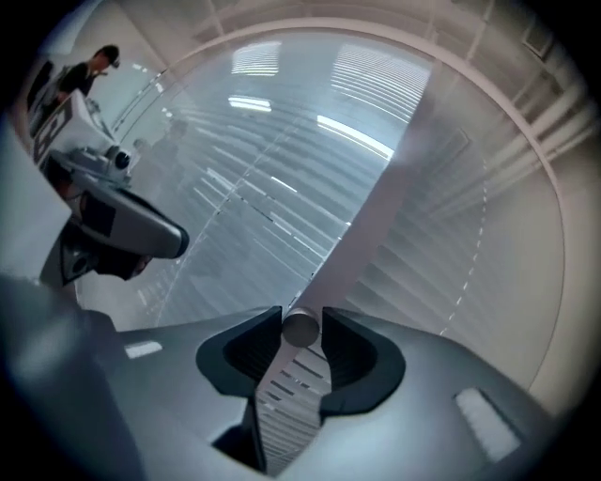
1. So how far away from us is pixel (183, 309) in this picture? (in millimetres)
about 163 mm
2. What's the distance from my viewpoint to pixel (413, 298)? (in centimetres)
about 13 cm
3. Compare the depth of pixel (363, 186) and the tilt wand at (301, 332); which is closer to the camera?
the tilt wand at (301, 332)
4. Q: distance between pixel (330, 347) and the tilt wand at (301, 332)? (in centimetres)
about 3 cm
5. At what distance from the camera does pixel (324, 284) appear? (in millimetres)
about 119 mm
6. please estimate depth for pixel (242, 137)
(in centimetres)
about 21 cm
